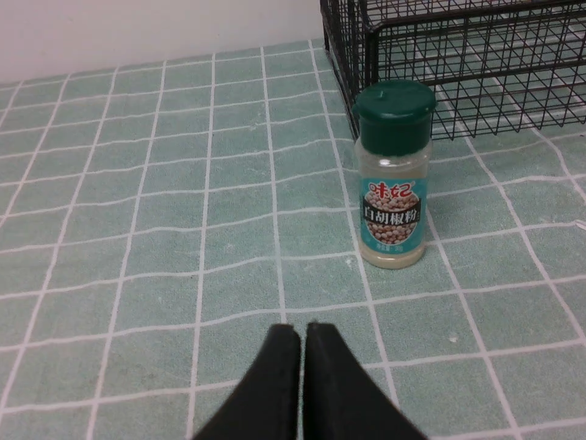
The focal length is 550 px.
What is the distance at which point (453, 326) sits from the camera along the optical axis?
27.7cm

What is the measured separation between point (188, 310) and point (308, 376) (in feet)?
0.692

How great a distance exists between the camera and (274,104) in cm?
46.1

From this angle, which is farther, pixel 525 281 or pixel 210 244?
pixel 210 244

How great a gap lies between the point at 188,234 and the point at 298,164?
97 mm

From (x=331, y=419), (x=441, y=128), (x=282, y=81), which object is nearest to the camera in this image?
(x=331, y=419)

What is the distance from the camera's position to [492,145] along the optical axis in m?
0.389

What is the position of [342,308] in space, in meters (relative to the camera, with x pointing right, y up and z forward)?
(0.026, -0.047, 0.292)

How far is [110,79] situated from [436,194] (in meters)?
0.331

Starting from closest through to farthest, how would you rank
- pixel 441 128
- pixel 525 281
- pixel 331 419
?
1. pixel 331 419
2. pixel 525 281
3. pixel 441 128

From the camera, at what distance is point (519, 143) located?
389 mm

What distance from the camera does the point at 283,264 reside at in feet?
1.047

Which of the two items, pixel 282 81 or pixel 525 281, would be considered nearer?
pixel 525 281

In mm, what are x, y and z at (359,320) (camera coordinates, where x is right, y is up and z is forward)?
(34, -52, 285)

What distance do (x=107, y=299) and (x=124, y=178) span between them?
0.118 metres

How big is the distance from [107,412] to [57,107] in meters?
0.323

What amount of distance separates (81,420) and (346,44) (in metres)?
0.285

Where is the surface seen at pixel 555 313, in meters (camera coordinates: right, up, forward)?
(0.132, -0.047, 0.278)

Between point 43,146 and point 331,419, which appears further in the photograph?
point 43,146

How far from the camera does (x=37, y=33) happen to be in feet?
1.690

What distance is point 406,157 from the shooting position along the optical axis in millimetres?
261

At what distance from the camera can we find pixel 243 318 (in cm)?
29.2

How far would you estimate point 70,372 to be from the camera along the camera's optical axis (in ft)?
0.906
